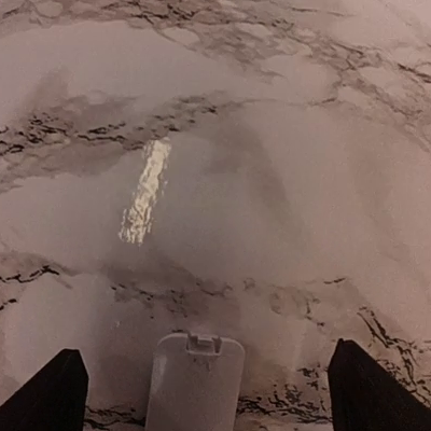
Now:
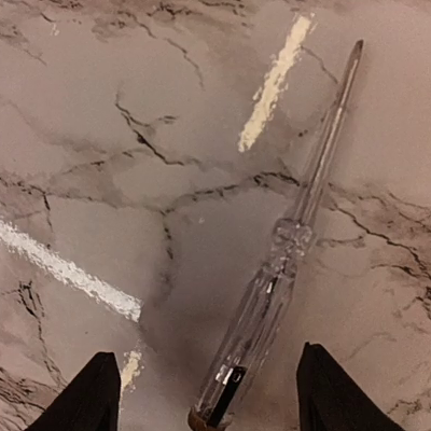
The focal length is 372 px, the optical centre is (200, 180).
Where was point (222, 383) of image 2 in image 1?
out of view
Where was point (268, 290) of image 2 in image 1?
out of view
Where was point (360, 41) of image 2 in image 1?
out of view
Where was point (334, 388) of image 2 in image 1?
on the gripper
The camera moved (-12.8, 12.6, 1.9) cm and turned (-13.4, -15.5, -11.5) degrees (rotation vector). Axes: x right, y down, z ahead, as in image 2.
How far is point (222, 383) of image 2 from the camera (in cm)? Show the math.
Same point in image 1: out of view, so can't triangulate
Estimated depth ≈ 11.0 cm
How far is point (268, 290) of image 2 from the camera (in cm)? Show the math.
Same point in image 1: out of view, so can't triangulate
Estimated depth ≈ 10.8 cm
